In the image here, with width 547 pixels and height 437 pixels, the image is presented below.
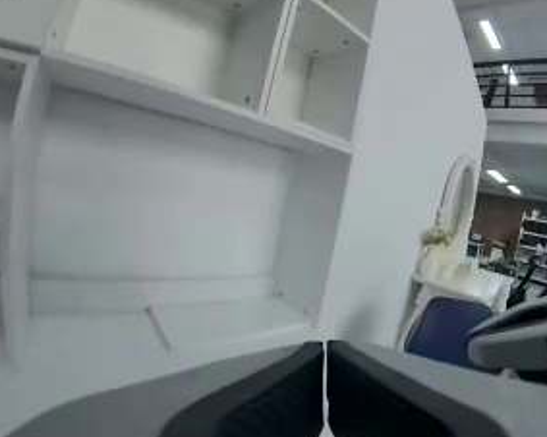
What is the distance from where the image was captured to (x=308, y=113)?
2.900 ft

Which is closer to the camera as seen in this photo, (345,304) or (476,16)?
(345,304)

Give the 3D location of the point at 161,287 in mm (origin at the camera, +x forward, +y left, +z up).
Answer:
(767, 299, -182)

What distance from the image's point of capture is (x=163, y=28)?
636 mm

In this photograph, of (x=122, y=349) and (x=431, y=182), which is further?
(x=431, y=182)

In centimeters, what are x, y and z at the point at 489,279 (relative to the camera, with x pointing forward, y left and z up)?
(169.1, -150.3, -46.0)

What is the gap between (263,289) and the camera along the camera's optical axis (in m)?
0.956

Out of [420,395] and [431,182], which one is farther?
[431,182]

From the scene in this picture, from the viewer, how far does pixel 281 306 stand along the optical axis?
902 mm

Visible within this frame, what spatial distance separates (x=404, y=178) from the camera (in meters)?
1.367

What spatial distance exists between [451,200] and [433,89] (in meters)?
0.735

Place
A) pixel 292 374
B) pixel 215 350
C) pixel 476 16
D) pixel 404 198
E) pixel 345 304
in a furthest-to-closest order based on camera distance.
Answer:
1. pixel 476 16
2. pixel 404 198
3. pixel 345 304
4. pixel 215 350
5. pixel 292 374

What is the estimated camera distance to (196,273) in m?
0.837

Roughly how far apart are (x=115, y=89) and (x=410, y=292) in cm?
178.3

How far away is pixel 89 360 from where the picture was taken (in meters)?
0.509

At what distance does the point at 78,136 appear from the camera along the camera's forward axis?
1.977 feet

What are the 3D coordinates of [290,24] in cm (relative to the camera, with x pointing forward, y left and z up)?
(56.1, -2.5, 42.3)

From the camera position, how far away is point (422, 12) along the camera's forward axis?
1.205 m

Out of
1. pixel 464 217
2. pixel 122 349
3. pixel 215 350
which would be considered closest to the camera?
pixel 122 349

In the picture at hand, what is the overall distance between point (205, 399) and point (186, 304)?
2.616ft

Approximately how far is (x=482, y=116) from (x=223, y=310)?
98.06 inches

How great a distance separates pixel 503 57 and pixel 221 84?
5308mm

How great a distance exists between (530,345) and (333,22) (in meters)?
0.777
